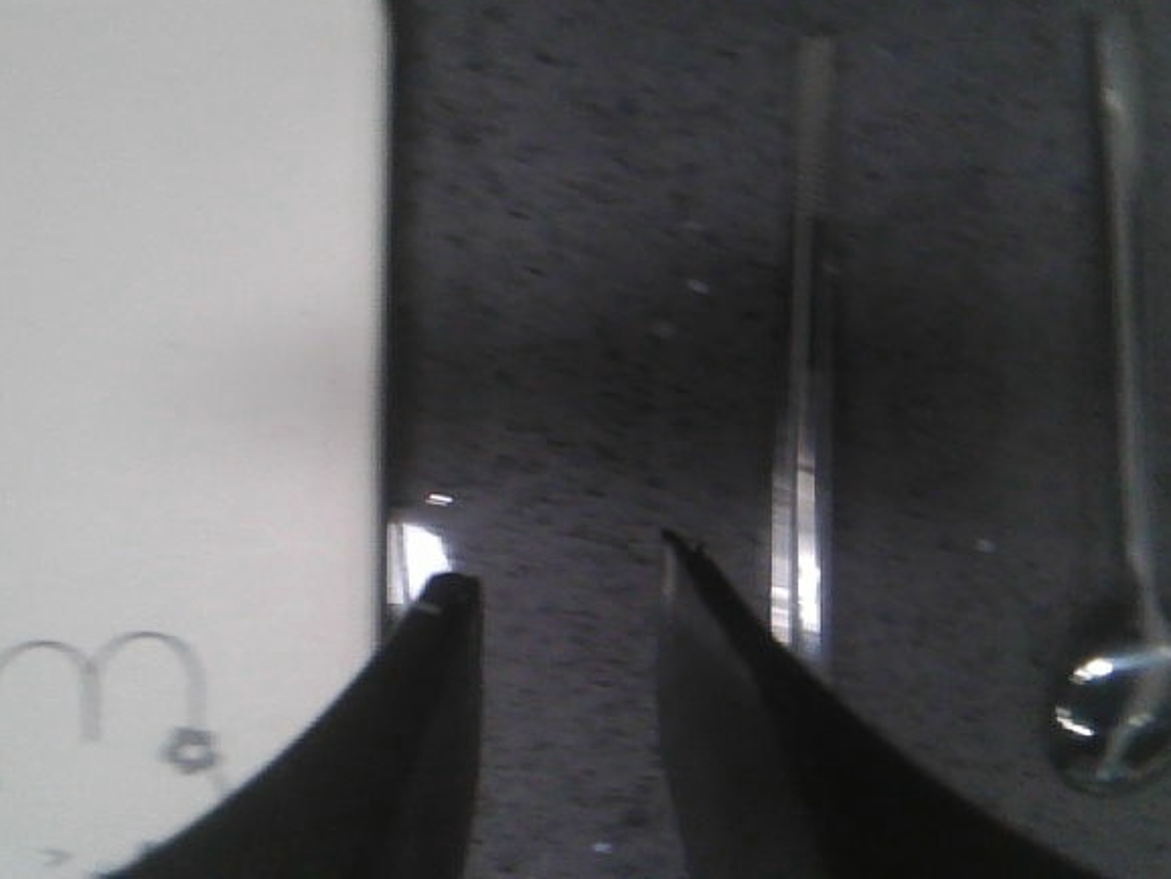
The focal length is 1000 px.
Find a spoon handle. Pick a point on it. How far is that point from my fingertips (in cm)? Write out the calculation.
Where the fingertips would meet: at (582, 643), depth ≈ 11.7 cm
Spoon handle: at (1115, 37), depth ≈ 22.5 cm
Ahead = object depth − fingertip depth = 22.5 − 11.7 = 10.8 cm
Right of the fingertips ≈ 12.2 cm
Down from the fingertips ≈ -10.6 cm
Total distance = √(ahead² + right² + down²) = √(10.8² + 12.2² + (-10.6)²) = 19.4 cm
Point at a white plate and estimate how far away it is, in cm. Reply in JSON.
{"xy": [150, 88], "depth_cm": 21.1}
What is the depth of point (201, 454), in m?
0.216
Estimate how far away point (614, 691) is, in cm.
22.5
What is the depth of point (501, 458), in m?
0.221
